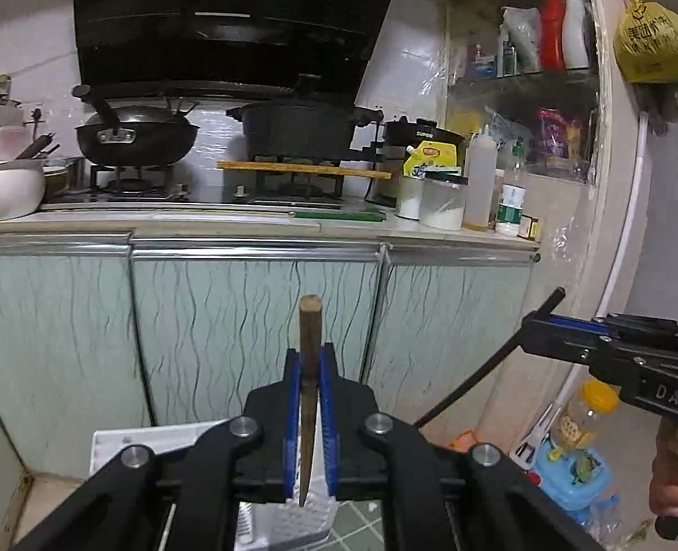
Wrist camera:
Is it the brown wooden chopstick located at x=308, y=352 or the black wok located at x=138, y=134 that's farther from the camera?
the black wok

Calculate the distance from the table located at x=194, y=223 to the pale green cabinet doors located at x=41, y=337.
39.8 centimetres

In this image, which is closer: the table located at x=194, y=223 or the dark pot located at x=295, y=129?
the table

